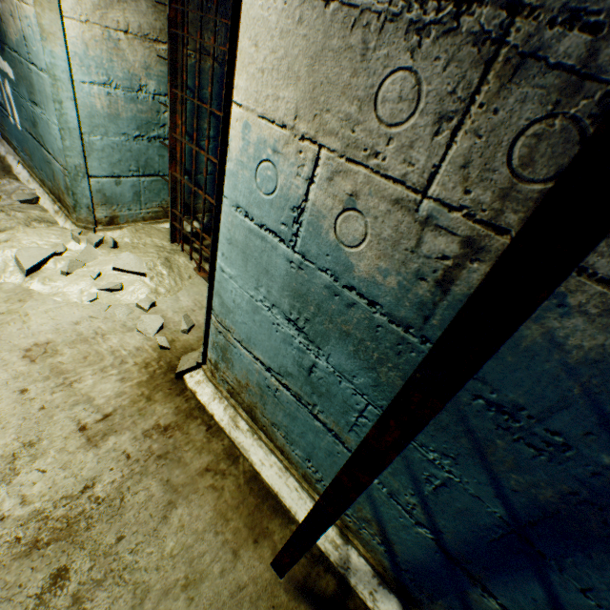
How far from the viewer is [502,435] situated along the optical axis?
792 millimetres

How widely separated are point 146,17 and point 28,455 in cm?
284

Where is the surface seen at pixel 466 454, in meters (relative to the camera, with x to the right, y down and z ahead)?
(0.47, 0.43, 0.88)

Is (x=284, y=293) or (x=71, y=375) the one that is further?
(x=71, y=375)

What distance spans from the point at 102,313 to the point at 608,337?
2638mm

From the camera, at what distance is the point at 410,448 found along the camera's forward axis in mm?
1012

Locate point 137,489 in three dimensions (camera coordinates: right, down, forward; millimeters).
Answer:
(-806, 889, 1470)

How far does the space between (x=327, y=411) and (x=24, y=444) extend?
150 centimetres

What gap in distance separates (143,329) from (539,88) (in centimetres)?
233

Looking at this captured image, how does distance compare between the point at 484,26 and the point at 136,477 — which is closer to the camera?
the point at 484,26

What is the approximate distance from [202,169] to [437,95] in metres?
2.97

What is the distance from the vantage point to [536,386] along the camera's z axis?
0.70 meters

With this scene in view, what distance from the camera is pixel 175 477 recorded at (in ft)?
5.08

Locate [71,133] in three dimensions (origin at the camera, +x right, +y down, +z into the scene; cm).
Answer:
(-172, -126, 225)

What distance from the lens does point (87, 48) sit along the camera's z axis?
2.03 meters

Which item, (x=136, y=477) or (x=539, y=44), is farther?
(x=136, y=477)

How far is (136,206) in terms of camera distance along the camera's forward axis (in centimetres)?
287

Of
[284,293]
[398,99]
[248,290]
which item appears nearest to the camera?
[398,99]

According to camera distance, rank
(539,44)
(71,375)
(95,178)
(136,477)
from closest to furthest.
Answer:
1. (539,44)
2. (136,477)
3. (71,375)
4. (95,178)

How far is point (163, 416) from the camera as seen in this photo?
177 centimetres

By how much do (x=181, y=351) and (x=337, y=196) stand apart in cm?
172

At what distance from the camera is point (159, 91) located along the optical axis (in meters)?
2.47

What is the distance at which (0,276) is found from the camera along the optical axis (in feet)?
7.25
